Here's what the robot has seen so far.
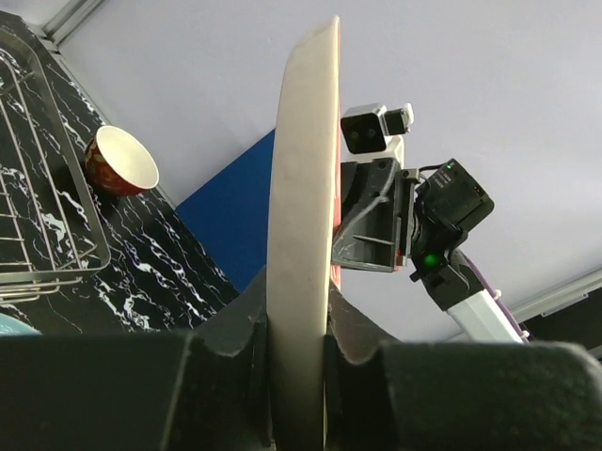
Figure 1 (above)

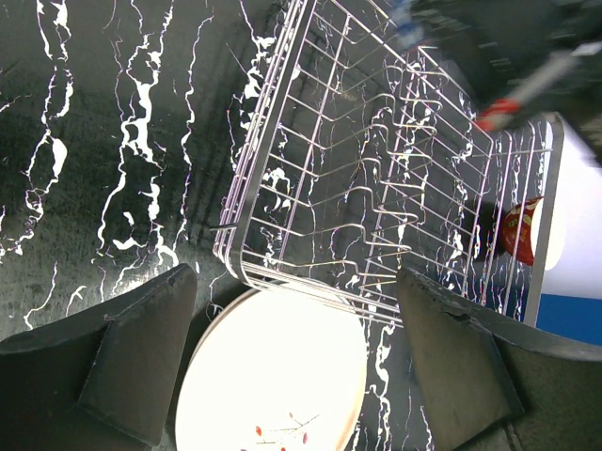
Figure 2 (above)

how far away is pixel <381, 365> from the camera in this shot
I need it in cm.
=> 45.1
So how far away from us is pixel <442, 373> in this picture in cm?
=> 10.4
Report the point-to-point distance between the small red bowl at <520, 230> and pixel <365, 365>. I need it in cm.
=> 33.5
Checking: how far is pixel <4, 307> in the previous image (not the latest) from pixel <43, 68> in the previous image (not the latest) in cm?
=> 45.3
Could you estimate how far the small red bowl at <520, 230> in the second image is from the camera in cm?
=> 55.3
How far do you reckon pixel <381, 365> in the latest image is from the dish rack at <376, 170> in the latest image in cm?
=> 24.0
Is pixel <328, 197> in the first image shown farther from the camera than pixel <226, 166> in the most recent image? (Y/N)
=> N.
